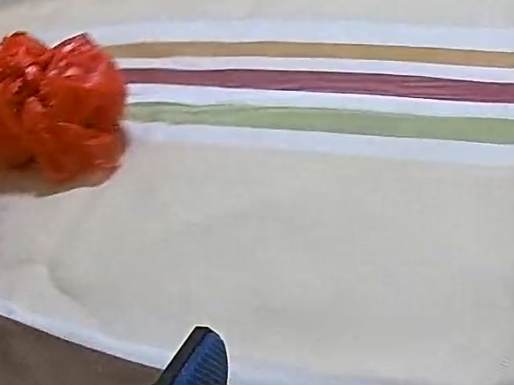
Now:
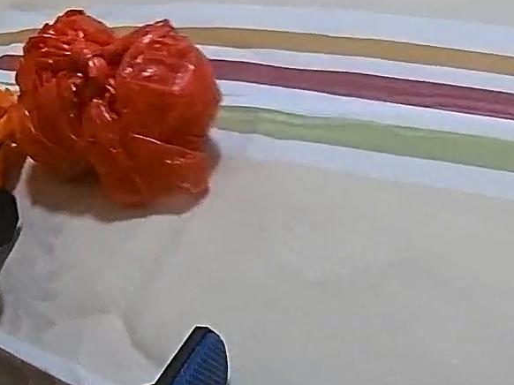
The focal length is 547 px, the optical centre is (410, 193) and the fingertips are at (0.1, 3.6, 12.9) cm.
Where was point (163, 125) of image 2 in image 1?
[80, 113]
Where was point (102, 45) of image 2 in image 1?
[37, 56]
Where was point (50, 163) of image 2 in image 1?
[2, 155]
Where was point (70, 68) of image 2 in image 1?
[13, 75]
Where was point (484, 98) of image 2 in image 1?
[348, 79]
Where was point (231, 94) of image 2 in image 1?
[145, 93]
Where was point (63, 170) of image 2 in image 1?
[11, 160]
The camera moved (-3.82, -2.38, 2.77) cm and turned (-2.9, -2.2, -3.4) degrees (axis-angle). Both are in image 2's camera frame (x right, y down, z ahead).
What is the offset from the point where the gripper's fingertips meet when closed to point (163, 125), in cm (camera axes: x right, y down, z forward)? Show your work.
Same point in image 1: (80, 113)
Lens distortion: too large to triangulate
Depth: about 14.1 cm
Right of the camera: about -6.9 cm
Down from the camera: about -1.9 cm
Offset = (right, down, depth) - fingertips = (-6.9, -1.9, 14.1) - (0.1, 3.6, 12.9) = (-7.0, -5.5, 1.2) cm
Would the fingertips close on that exact spot? no
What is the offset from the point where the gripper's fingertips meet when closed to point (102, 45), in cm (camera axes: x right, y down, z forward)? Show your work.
Same point in image 1: (37, 56)
Lens distortion: too large to triangulate
Depth: about 14.3 cm
Right of the camera: about -9.4 cm
Down from the camera: about -4.5 cm
Offset = (right, down, depth) - fingertips = (-9.4, -4.5, 14.3) - (0.1, 3.6, 12.9) = (-9.5, -8.1, 1.4) cm
Would the fingertips close on that exact spot? no
